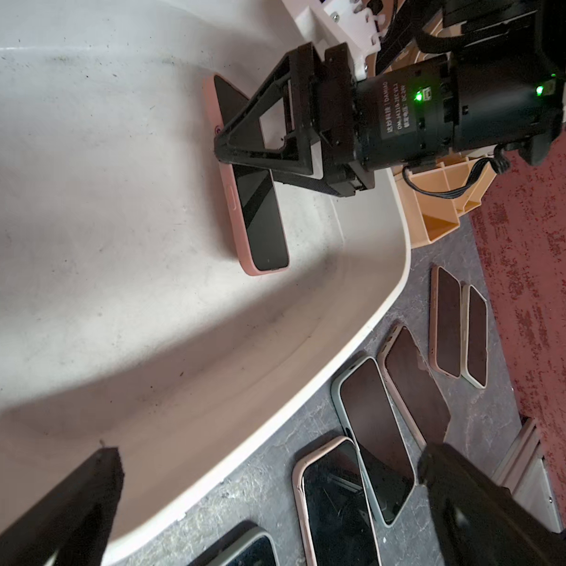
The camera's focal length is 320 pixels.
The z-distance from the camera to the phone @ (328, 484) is twenty-eight centimetres.
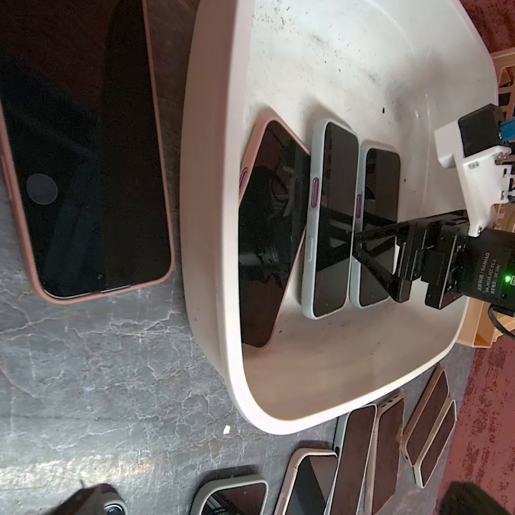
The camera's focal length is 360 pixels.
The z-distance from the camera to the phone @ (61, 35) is sixteen centimetres.
